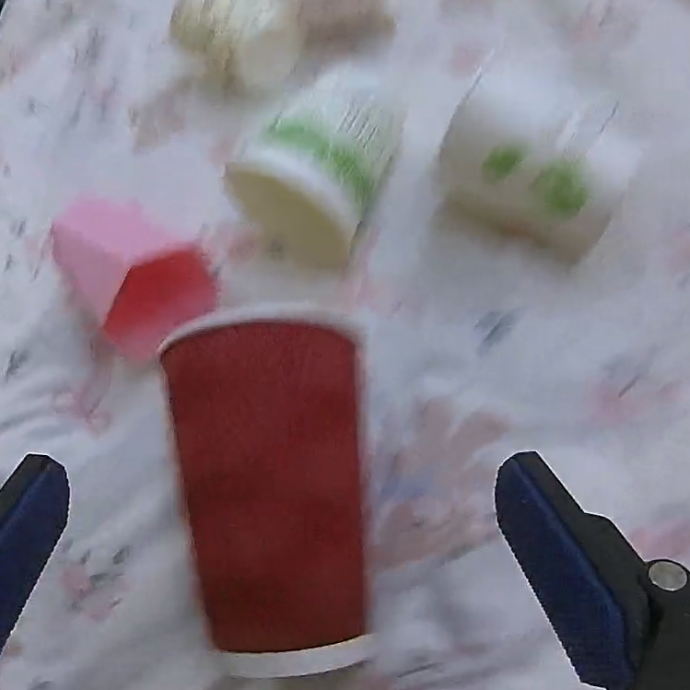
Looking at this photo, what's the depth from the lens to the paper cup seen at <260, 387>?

The paper cup seen at <260, 387> sits about 19.0 cm away.

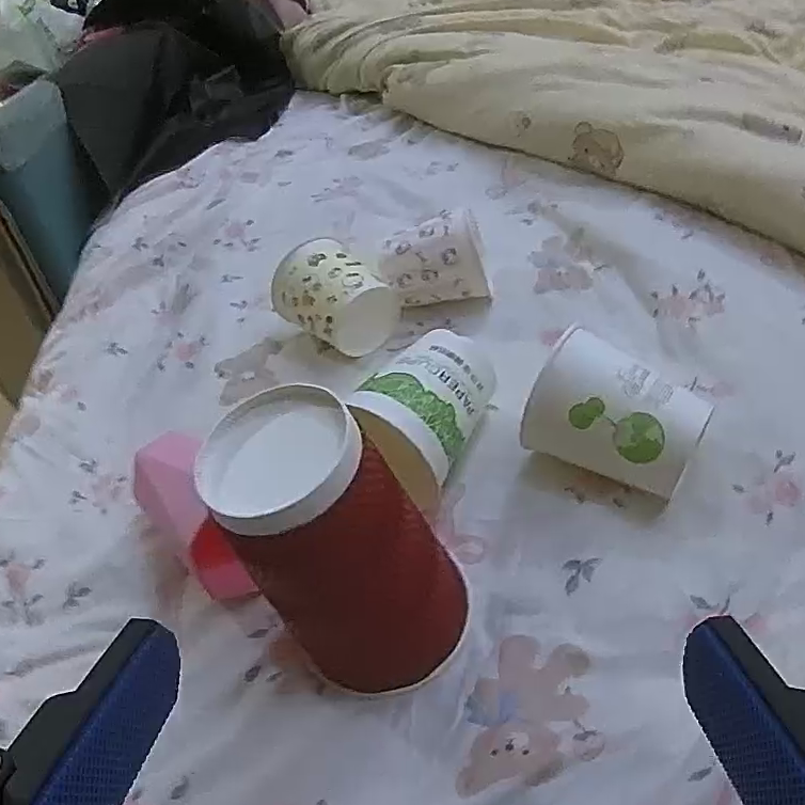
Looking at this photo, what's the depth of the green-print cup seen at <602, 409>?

The green-print cup seen at <602, 409> sits about 29.9 cm away.

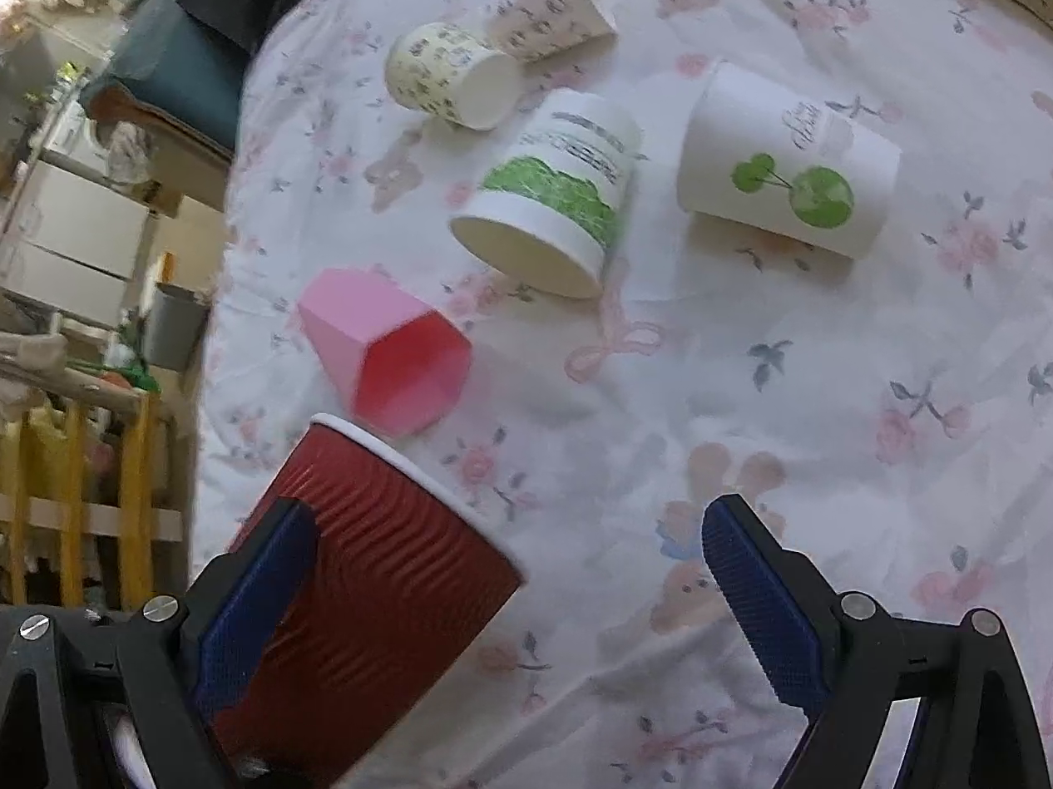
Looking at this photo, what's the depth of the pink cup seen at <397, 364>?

The pink cup seen at <397, 364> sits about 23.1 cm away.

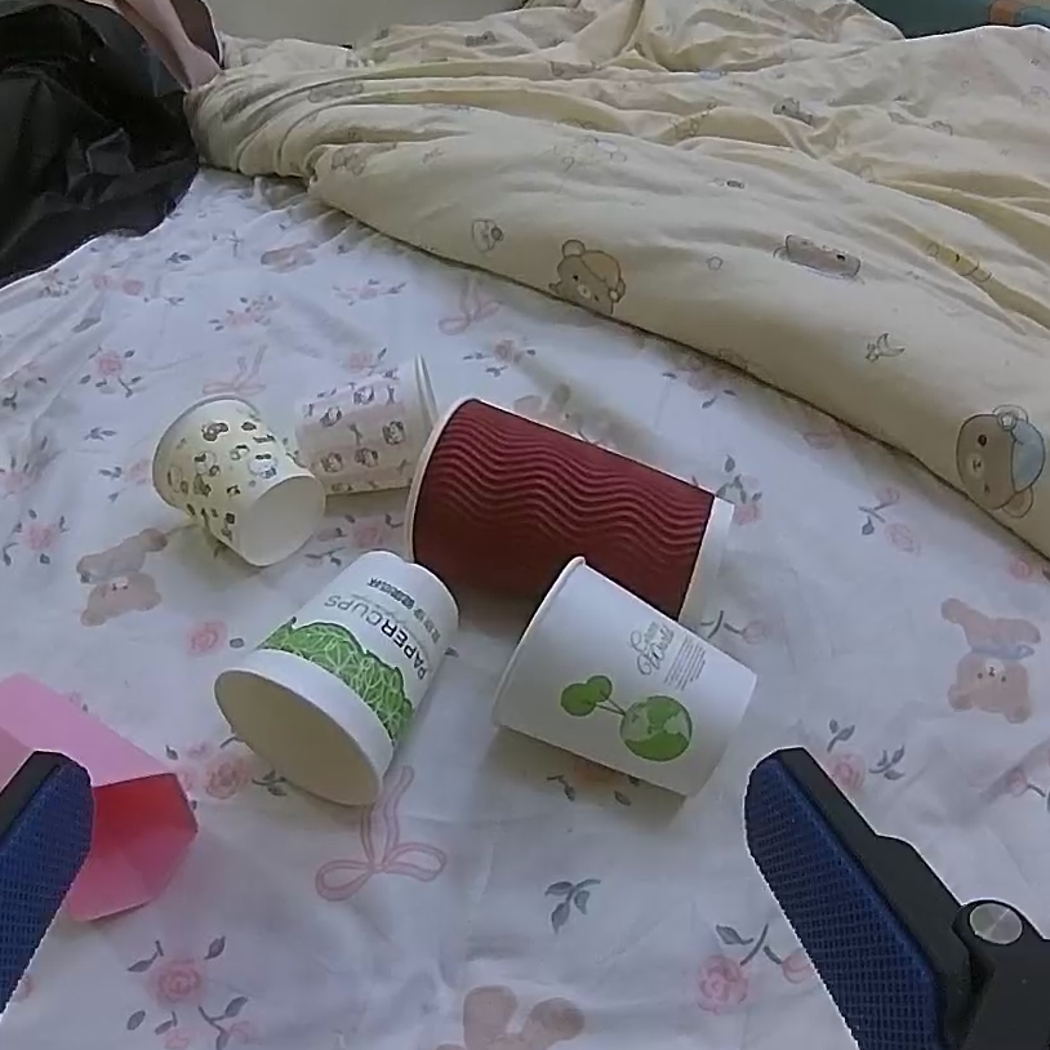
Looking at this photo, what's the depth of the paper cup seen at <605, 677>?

The paper cup seen at <605, 677> sits about 26.1 cm away.

